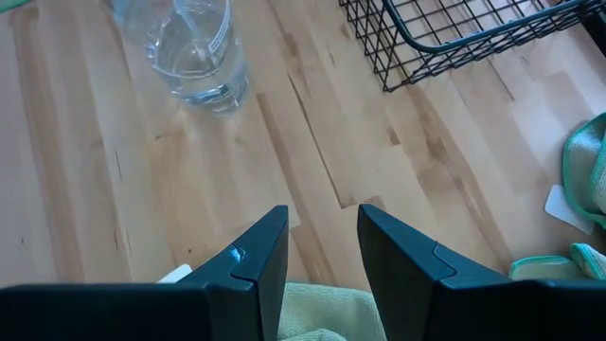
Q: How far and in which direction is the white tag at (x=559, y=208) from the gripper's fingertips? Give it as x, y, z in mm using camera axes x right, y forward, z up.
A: (257, 208, -22)
